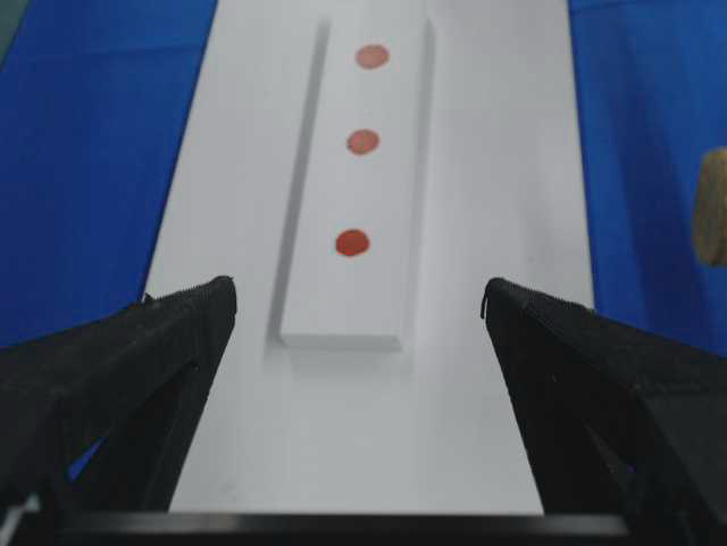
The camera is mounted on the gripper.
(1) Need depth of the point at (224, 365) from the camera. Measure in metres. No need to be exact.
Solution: It's about 0.35 metres away.
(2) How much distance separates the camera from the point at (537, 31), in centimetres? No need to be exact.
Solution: 42 centimetres, roughly.
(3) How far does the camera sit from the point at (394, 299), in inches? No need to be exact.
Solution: 13 inches.
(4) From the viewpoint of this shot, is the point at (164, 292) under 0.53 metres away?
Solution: Yep
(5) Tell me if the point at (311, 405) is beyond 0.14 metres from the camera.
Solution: Yep
